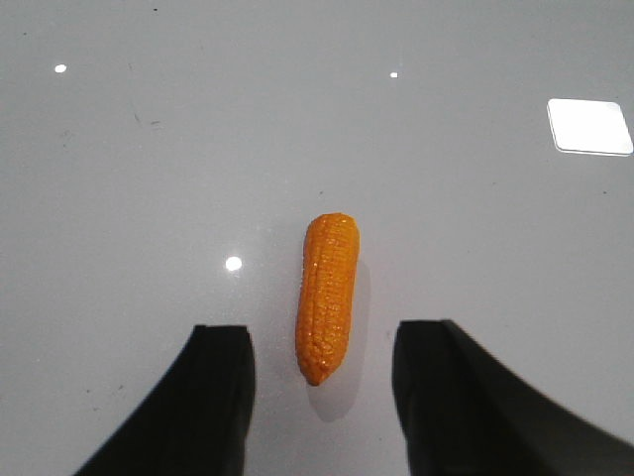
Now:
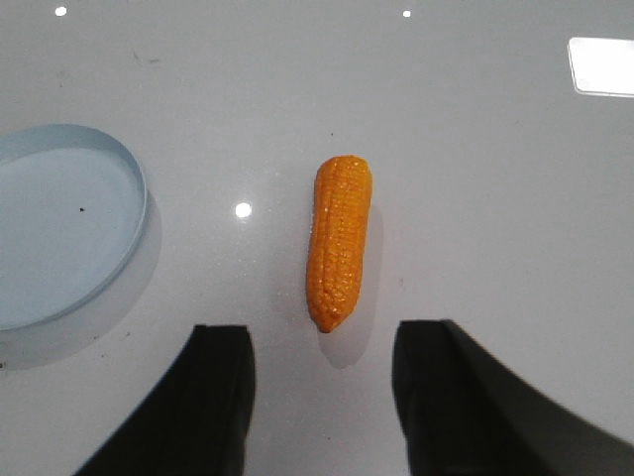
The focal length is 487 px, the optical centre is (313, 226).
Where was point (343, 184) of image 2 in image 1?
[331, 241]
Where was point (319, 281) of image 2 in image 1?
[308, 334]
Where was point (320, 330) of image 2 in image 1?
[309, 383]
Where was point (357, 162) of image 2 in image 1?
[344, 219]
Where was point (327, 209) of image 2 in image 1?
[316, 264]
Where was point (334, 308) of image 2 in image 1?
[323, 361]
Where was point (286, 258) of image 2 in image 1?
[277, 311]
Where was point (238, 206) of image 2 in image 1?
[230, 261]
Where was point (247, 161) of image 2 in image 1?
[240, 217]
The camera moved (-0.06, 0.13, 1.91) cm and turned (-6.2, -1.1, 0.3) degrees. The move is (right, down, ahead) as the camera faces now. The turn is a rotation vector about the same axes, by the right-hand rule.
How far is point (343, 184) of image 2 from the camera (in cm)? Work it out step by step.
In image 1: (331, 241)
Lens distortion: small
With the camera's turn undone = (331, 241) rotated by (6.2, 1.1, -0.3) degrees = (340, 188)
Shift in y = 188 - 184 = 4 px, too small to triangulate
Depth ≈ 35.2 cm
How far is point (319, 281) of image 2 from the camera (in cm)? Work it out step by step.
In image 1: (308, 334)
Lens distortion: small
With the camera's turn undone = (308, 334) rotated by (6.2, 1.1, -0.3) degrees = (318, 280)
Shift in x = 318 - 319 = -1 px, too small to triangulate
Depth ≈ 32.3 cm
